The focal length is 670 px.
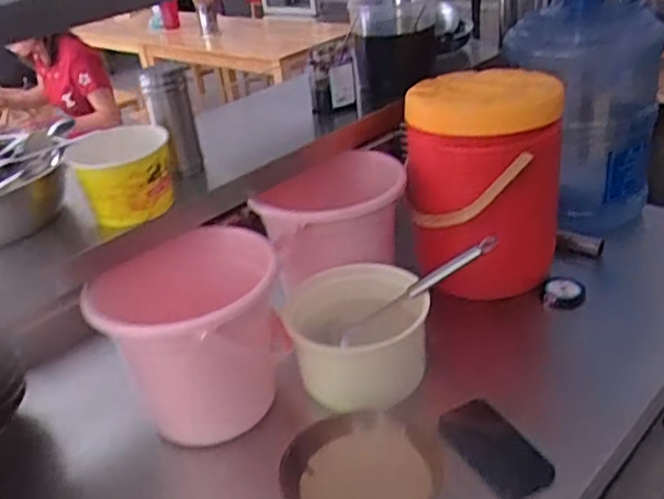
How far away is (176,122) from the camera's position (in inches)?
36.58

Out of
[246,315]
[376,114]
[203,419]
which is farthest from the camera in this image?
[376,114]

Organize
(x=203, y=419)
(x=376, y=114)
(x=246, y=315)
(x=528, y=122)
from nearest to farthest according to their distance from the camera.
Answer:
(x=246, y=315)
(x=203, y=419)
(x=528, y=122)
(x=376, y=114)

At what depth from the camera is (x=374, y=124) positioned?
46.86 inches

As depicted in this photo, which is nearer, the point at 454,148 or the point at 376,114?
the point at 454,148

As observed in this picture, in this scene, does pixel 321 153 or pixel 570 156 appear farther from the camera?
pixel 570 156

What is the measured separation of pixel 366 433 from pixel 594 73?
2.587 feet

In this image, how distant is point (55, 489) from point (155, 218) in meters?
0.521

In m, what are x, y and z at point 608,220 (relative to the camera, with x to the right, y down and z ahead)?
(0.557, -0.059, 1.363)

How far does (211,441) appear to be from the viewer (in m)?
0.936

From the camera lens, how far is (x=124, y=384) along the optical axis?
0.993 meters

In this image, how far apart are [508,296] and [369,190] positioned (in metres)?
0.317

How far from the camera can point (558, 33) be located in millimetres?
1233

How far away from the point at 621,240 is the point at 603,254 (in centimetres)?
5.3

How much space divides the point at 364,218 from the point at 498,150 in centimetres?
23.1

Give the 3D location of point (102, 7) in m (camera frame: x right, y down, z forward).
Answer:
(-0.246, -0.259, 0.709)

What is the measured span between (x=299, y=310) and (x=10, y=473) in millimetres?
540

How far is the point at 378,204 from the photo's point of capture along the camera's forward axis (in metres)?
1.049

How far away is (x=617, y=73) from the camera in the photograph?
4.049 ft

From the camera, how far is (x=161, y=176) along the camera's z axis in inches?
33.78

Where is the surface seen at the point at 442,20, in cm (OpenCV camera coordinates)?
(26.3, -54.4, 159.6)

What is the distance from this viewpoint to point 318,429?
835mm

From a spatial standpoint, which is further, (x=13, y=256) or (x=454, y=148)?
(x=454, y=148)
